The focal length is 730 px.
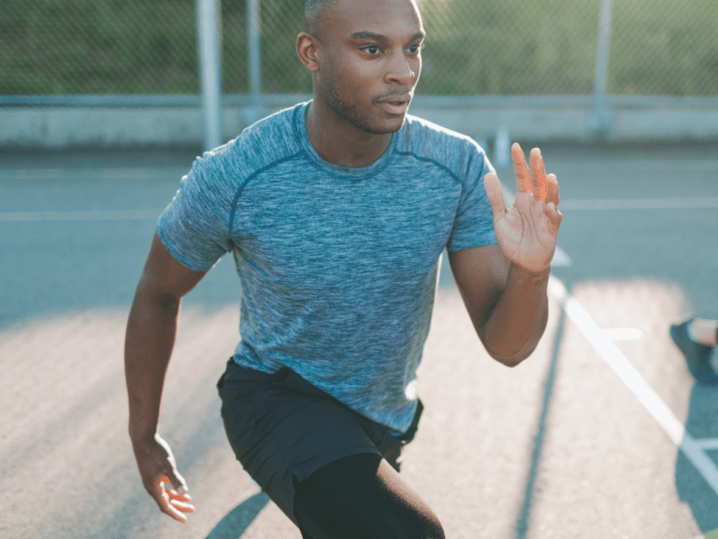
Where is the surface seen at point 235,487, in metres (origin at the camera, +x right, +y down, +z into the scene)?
(-0.51, 0.91, 3.08)

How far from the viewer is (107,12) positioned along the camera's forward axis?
1088 cm

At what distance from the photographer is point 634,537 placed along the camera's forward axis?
270cm

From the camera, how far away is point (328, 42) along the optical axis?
1.90m

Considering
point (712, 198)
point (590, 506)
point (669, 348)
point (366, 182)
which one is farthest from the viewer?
point (712, 198)

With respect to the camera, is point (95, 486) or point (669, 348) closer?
point (95, 486)

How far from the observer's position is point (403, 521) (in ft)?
5.64

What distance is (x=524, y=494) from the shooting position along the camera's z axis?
9.74 feet

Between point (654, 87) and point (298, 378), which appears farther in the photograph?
point (654, 87)

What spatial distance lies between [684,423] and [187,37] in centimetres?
962

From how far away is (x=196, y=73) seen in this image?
11207 millimetres

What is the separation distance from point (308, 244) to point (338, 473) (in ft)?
1.96

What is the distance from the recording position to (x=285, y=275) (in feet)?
6.56

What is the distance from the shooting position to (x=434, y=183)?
2.04 m

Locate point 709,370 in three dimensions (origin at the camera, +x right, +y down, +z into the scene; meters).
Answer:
(1.89, 0.54, 3.86)

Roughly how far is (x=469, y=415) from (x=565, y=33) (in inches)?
367

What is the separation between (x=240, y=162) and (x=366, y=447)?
2.71ft

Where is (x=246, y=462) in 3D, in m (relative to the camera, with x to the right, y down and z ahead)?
(-0.32, 0.54, 2.08)

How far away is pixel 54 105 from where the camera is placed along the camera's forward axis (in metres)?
10.4

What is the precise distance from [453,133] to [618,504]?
170 centimetres

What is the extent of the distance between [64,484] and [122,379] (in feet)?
3.09

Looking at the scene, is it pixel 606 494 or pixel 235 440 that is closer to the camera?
pixel 235 440

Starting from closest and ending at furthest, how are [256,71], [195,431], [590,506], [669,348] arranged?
[590,506]
[195,431]
[669,348]
[256,71]
